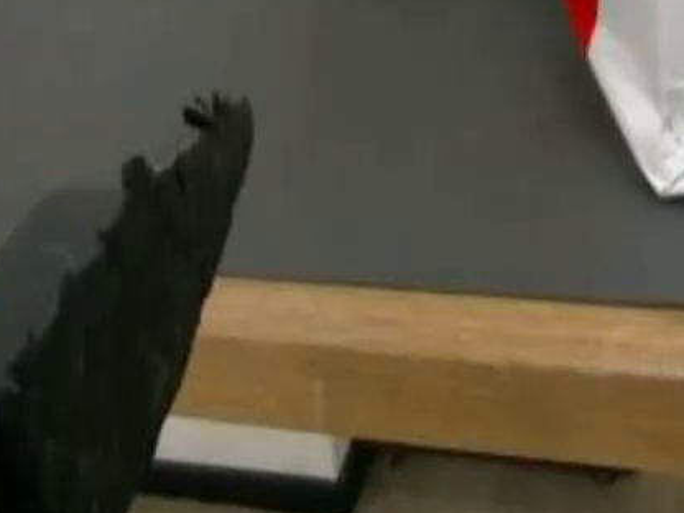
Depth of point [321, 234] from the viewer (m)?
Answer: 0.264 meters
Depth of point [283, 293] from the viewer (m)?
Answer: 0.247 meters
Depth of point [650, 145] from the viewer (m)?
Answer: 0.228 meters
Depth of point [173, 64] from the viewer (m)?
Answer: 0.379 meters
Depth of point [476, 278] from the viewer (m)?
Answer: 0.233 meters
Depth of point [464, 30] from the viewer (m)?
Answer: 0.369 meters
